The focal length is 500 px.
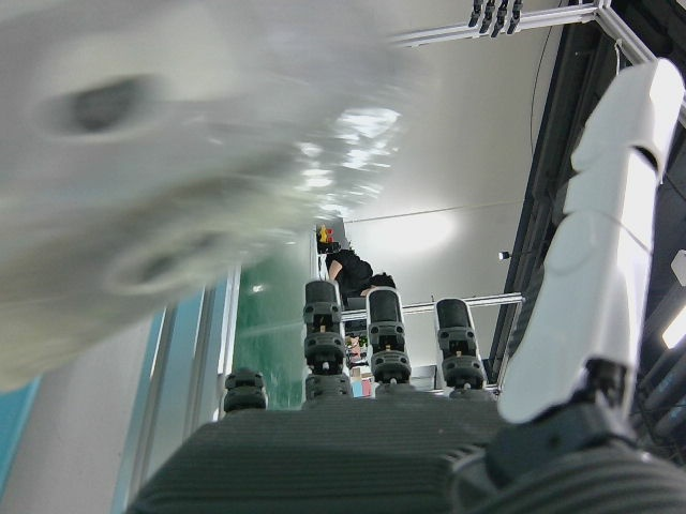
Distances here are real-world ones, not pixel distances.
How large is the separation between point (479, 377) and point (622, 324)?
152mm

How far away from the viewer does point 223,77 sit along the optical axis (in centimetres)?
14.7

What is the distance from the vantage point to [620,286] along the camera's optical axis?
0.243 feet

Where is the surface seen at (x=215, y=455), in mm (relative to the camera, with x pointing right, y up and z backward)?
(-20, -31, -79)

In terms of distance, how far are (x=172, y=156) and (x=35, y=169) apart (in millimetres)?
34

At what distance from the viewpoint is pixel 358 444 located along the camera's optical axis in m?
0.081

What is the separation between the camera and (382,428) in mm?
86

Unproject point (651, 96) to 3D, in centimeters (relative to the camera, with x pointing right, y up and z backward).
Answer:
(5.9, 3.2, -9.6)

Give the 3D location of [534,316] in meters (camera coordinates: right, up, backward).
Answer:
(0.030, -0.009, -0.079)

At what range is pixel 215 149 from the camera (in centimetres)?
14.7

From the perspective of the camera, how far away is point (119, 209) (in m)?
0.141

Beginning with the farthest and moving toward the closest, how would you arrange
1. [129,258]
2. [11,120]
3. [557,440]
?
[129,258]
[11,120]
[557,440]

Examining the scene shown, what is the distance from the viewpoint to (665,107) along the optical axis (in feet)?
0.315

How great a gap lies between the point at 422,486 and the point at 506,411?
1.7 cm

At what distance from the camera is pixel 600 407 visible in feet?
0.219

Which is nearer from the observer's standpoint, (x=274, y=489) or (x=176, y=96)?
(x=274, y=489)

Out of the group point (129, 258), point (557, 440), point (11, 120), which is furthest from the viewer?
point (129, 258)

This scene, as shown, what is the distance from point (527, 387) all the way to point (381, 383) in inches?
5.70

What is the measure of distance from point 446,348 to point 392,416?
140 mm

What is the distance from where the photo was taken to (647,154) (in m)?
0.090

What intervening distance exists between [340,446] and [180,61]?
117mm

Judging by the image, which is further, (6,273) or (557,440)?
(6,273)

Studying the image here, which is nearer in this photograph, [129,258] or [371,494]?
[371,494]
